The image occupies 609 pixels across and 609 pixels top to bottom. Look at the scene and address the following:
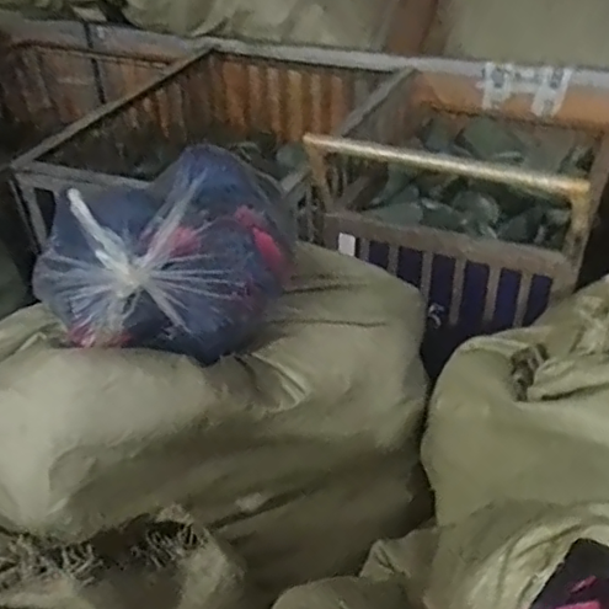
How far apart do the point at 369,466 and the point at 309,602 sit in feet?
1.930

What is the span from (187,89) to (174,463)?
51.37 inches

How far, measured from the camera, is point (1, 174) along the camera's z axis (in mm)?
1576

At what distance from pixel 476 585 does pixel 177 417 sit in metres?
0.519

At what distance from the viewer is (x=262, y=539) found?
103.0 centimetres

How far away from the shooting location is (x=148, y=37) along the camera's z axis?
2.154m

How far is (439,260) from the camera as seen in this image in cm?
141.3

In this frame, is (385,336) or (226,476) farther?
(385,336)

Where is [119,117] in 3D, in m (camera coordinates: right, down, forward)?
(-0.462, -0.463, 1.853)

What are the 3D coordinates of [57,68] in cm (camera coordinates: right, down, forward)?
(-84.5, -79.9, 255.2)

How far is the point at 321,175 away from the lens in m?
1.470

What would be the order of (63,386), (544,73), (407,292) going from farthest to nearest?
(544,73) → (407,292) → (63,386)

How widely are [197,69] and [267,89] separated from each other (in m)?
0.215

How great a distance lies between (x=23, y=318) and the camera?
3.844 feet

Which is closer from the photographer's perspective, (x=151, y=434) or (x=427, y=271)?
(x=151, y=434)

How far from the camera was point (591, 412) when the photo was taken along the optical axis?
861 mm

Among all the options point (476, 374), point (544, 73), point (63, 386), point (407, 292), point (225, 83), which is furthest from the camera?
point (225, 83)

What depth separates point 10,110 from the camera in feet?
8.249

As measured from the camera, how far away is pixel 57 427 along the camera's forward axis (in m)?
0.935

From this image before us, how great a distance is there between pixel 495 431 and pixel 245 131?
139.3cm

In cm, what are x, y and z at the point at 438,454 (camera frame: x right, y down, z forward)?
(21.5, 24.1, 112.0)

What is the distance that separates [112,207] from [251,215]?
7.68 inches

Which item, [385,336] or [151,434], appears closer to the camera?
[151,434]
